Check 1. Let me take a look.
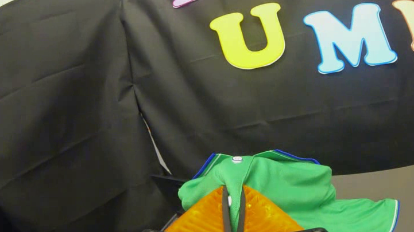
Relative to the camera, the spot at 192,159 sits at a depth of 950 mm.
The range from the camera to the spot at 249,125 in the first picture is 842 mm.
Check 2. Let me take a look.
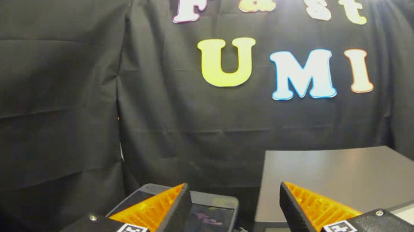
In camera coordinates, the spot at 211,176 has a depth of 1010 mm.
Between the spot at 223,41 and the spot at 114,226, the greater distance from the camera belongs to the spot at 223,41.
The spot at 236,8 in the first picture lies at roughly 705 mm from the camera.
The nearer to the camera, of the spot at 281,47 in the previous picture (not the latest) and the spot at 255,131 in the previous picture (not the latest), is the spot at 281,47 in the previous picture (not the latest).
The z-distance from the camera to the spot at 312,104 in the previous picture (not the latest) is 702 mm.
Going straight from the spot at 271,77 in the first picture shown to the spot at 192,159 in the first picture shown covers 601 mm.
